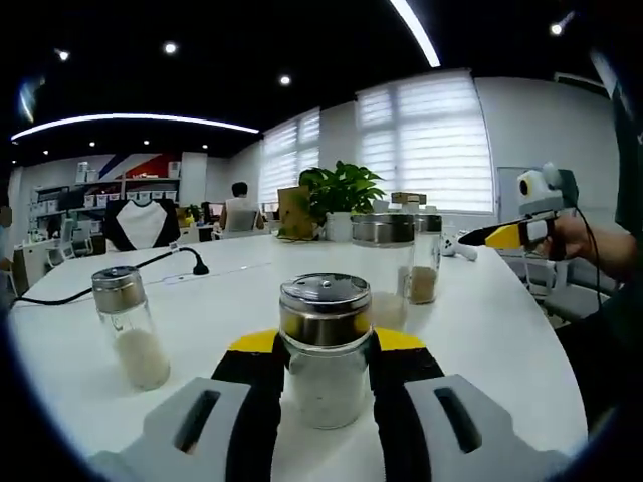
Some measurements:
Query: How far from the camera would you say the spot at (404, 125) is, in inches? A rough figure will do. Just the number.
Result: 87
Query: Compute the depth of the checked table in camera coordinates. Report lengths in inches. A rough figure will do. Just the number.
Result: checked table not found
